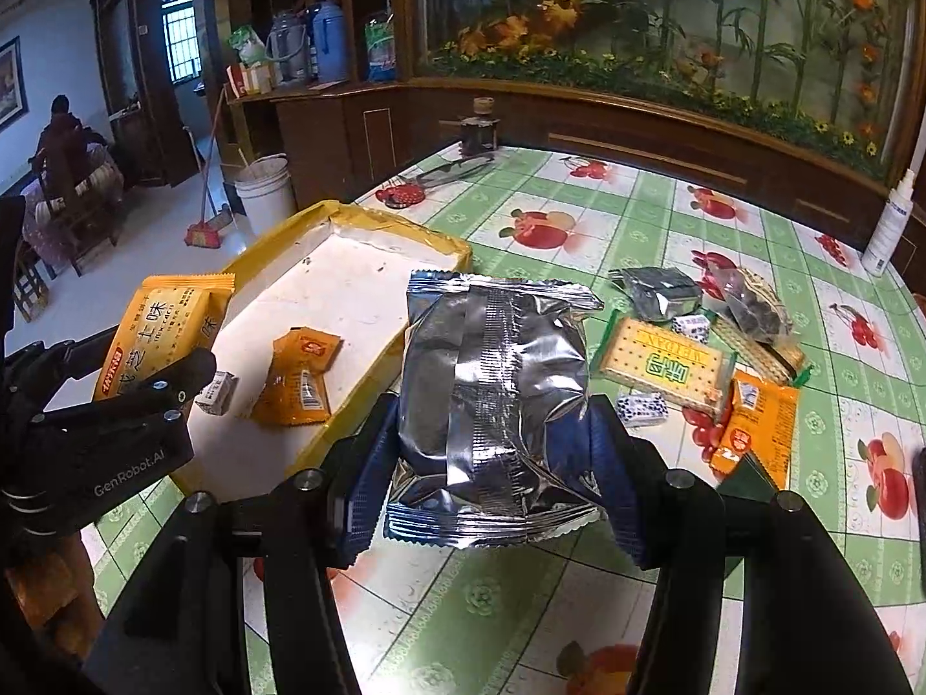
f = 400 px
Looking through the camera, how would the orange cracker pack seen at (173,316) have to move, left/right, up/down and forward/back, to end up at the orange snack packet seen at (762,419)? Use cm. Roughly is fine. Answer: Right: 36 cm / down: 8 cm / forward: 6 cm
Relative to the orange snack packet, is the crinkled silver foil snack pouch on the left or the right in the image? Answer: Left
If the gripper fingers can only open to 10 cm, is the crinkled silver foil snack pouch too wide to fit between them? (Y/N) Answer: N
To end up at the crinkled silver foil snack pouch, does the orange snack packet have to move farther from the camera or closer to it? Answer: Closer
